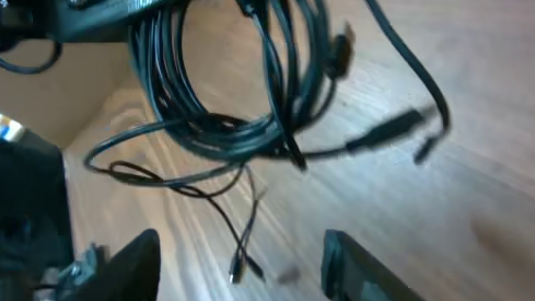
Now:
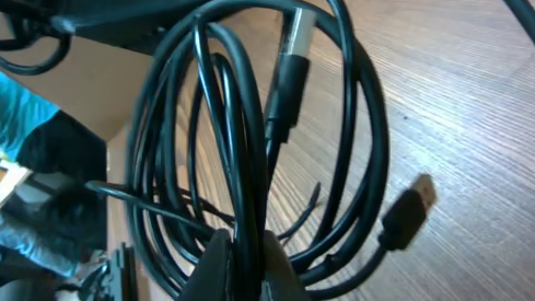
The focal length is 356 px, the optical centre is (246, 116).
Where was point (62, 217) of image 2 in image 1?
[10, 237]
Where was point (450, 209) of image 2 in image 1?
[381, 172]
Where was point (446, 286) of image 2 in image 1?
[381, 231]
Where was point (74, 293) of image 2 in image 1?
[49, 292]
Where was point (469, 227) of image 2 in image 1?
[396, 183]
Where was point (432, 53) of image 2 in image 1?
[363, 48]
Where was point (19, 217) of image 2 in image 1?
out of view
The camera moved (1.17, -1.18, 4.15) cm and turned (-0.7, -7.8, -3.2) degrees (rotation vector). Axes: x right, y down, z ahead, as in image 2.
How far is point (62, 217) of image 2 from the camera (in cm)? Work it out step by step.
In image 1: (10, 237)
Lens distortion: small
Corrected for the turn = (10, 237) rotated by (0.7, 7.8, 3.2) degrees = (69, 212)
Parallax in x = 69 - 62 = 7 px, too small to triangulate
Depth ≈ 208.5 cm
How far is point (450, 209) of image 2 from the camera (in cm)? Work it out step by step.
In image 1: (381, 172)
Lens distortion: small
Corrected for the turn = (381, 172) rotated by (0.7, 7.8, 3.2) degrees = (436, 180)
Parallax in y = 180 - 209 = -29 px
Pixels from centre = 180 - 116 = 64 px
Depth = (focal length * move down - pixels from centre * move ahead) / parallax = (356 * (-1.18) - 64 * 4.15) / (-29) = (-420.08 - 265.6) / (-29) = -685.68 / (-29) = 23.6 cm
